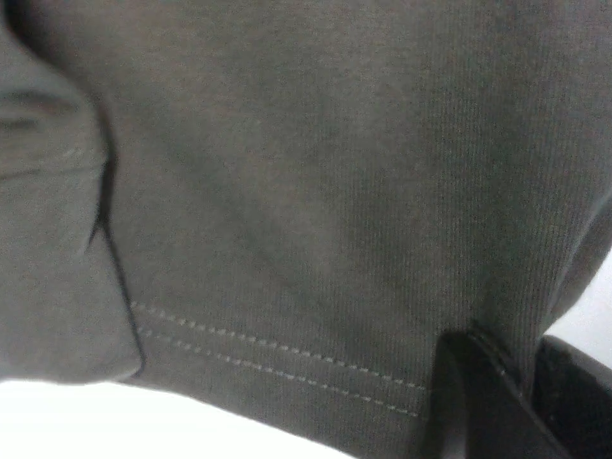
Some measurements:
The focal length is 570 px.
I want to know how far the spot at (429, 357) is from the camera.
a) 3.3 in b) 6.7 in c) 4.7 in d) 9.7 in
c)
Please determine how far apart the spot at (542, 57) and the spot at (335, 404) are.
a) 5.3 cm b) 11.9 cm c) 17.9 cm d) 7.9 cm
d)
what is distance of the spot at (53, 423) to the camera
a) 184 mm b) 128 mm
a)
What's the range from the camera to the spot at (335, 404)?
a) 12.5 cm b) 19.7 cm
a)
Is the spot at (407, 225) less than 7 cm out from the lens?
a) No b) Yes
a)
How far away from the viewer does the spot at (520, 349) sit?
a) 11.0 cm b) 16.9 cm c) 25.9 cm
a)
